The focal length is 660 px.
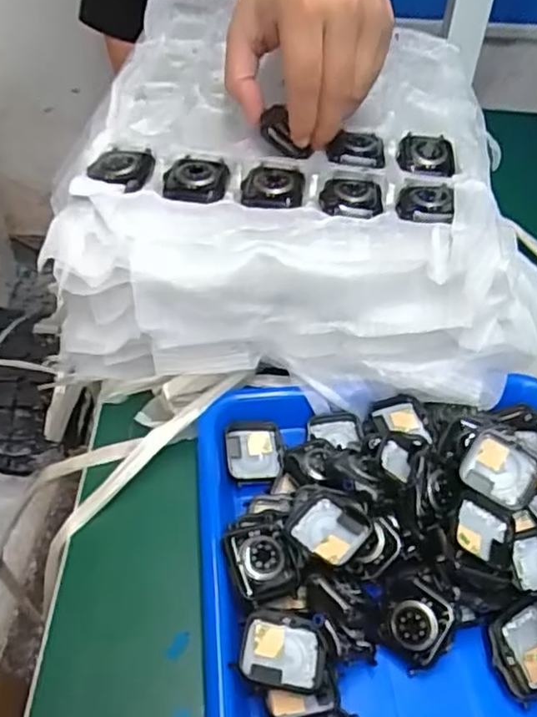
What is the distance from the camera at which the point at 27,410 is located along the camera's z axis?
1097 mm

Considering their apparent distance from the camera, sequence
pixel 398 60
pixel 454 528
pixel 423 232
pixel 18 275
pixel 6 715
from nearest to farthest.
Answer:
pixel 454 528 → pixel 423 232 → pixel 398 60 → pixel 6 715 → pixel 18 275

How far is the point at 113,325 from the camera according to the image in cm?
42.6

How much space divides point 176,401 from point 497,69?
1.108m

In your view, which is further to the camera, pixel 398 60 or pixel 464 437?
pixel 398 60

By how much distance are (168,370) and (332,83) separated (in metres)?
0.207

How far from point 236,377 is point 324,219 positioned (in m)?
0.121

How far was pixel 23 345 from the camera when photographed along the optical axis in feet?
3.881

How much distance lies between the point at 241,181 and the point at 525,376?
232 mm

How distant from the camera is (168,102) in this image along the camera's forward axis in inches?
18.60

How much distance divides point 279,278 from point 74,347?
5.55 inches

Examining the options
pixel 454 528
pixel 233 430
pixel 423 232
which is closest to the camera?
pixel 454 528

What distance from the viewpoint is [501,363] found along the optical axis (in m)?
0.446

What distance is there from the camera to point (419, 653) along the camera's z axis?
12.91 inches

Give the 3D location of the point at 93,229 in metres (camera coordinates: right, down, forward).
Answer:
(-0.103, -0.075, 0.403)

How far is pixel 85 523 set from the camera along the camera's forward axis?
0.401 meters

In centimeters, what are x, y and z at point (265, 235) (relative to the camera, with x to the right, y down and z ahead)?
(-0.1, -7.1, 39.4)

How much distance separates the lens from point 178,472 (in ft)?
1.421

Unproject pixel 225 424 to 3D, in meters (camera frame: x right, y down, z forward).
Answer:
(-0.028, 0.044, 0.432)

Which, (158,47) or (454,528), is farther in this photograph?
(158,47)

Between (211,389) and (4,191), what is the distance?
1.296 meters

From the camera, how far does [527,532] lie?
1.186 feet

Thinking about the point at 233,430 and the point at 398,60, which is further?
the point at 398,60
